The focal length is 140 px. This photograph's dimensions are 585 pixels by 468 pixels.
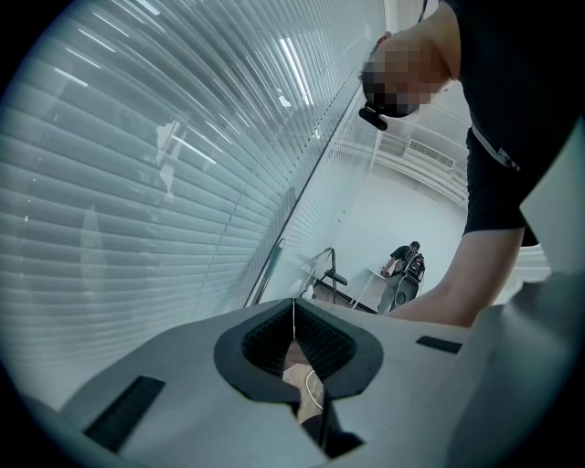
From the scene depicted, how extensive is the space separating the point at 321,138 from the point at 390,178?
276.6cm

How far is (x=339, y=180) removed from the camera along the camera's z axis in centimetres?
74.4

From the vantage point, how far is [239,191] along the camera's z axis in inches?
9.01

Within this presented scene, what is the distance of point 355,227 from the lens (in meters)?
2.378

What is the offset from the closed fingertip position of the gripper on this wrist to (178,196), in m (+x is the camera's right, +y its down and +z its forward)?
(-0.153, -0.100, 0.034)

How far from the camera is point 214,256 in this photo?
245 mm

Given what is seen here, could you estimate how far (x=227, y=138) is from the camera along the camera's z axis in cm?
15.9

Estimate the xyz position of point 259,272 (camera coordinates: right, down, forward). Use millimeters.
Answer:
(-101, 122, 404)

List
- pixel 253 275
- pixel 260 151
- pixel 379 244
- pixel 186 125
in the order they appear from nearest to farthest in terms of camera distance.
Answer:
pixel 186 125 → pixel 260 151 → pixel 253 275 → pixel 379 244

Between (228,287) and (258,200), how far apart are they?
0.238 m

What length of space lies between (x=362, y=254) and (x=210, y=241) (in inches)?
100.35

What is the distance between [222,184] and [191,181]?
1.95 inches

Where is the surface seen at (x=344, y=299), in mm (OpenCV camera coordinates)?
(957, 1239, 2329)

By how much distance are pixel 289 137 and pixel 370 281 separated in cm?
264.2

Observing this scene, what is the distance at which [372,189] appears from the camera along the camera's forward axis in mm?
2342

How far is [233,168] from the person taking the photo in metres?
0.195

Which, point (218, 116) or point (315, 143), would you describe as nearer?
point (218, 116)

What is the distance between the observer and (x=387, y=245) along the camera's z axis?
2.208 m

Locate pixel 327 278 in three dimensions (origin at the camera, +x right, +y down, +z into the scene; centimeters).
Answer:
(64.9, 84.3, 243.4)

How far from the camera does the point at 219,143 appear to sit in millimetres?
155

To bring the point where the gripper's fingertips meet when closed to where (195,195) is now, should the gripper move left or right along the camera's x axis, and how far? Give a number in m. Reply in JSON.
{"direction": "left", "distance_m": 0.141}

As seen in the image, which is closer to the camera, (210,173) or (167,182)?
(167,182)

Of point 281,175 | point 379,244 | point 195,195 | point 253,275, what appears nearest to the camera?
point 195,195

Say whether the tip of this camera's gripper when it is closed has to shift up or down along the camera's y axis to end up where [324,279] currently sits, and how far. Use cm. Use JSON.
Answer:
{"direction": "down", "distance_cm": 81.0}

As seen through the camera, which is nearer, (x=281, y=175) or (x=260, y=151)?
(x=260, y=151)

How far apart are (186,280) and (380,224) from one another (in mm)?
2742

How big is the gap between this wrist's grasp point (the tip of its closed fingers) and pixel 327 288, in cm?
255.9
